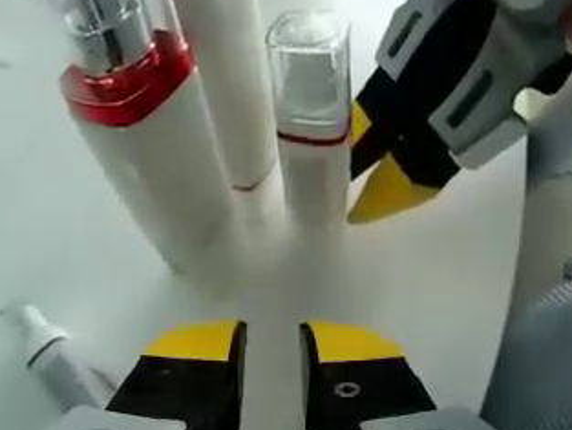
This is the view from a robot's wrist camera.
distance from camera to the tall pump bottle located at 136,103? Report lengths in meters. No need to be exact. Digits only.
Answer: 0.10
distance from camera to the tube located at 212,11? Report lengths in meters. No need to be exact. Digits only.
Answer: 0.12
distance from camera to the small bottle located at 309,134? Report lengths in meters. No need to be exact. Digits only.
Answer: 0.14
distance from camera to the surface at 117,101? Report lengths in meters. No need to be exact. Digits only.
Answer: 0.10
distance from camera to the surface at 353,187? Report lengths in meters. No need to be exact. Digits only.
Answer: 0.23
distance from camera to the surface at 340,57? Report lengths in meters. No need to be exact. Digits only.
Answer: 0.12
